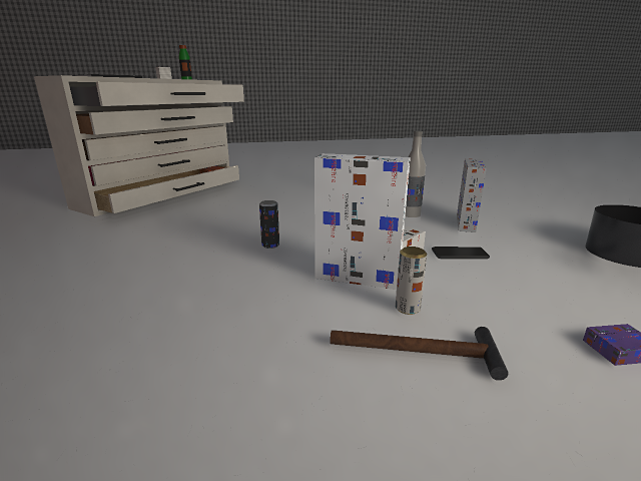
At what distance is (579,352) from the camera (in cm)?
65.9

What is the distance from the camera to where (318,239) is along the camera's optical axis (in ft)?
2.88

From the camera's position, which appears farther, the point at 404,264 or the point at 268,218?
the point at 268,218

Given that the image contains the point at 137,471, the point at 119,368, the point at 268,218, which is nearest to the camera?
the point at 137,471

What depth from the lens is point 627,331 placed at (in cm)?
66.7

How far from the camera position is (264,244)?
3.571 feet

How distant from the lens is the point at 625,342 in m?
0.64

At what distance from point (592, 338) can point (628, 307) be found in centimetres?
21.7

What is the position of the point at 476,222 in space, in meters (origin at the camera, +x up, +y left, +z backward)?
(0.057, -0.504, -1.205)

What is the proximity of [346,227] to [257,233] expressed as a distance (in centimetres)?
44.5

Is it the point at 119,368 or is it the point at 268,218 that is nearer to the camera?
the point at 119,368

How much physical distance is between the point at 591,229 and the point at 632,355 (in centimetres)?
56.2

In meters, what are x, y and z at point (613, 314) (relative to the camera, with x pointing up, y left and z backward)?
(-0.153, -0.607, -0.772)

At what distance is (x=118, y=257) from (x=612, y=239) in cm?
134.7

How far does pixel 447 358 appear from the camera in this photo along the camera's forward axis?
644 millimetres

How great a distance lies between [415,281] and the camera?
2.417 ft

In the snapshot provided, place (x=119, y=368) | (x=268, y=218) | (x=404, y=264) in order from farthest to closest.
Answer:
(x=268, y=218)
(x=404, y=264)
(x=119, y=368)

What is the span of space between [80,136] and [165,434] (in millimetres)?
1168

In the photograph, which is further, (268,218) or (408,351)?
(268,218)

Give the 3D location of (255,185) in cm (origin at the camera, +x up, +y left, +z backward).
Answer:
(26.7, 31.6, -182.1)

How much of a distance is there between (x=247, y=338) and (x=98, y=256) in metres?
0.61

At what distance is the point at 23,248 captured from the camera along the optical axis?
1.10 m

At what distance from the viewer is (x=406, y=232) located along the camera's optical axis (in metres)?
1.01
